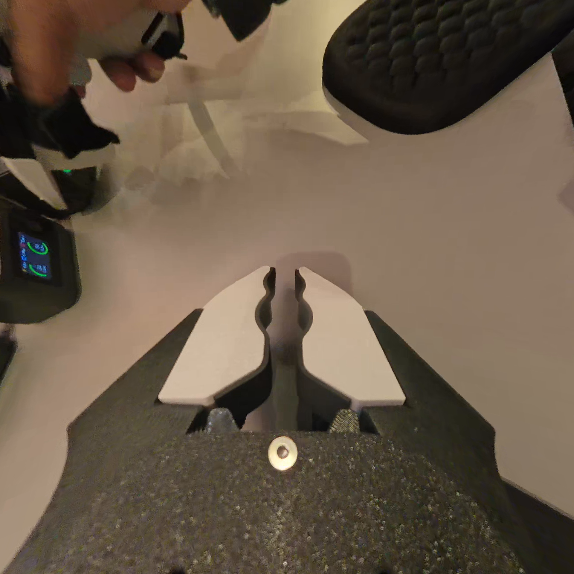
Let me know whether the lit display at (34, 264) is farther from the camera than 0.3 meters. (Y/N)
N
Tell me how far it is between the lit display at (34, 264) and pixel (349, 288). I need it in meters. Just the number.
0.210
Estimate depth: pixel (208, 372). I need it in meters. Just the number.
0.070
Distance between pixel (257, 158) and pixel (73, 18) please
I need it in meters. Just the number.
0.112
